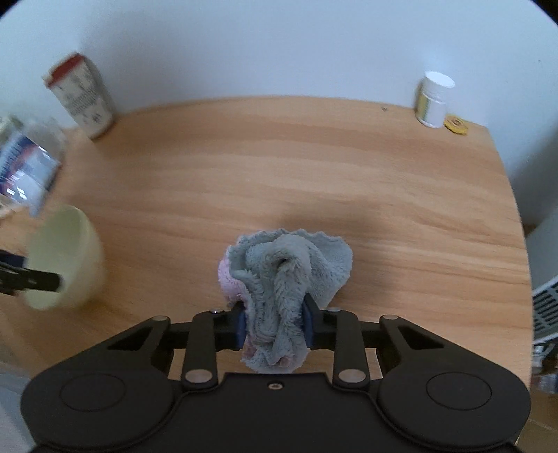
Give me the range from the camera to the spot at (336, 276). Use mm. 136 millimeters.
How much distance separates the camera from the spot at (157, 358) (mm)? 66 millimeters.
Does the spot at (442, 82) fall at a range of less than 340 millimeters from the camera? Yes.
hey which is further back, the spot at (427, 210) or the spot at (337, 169) The spot at (337, 169).
How far into the scene is the spot at (445, 92), counting from the camera (mm)? 206 millimeters.
What is the depth value of the spot at (340, 51) (mm)? 247 millimeters.
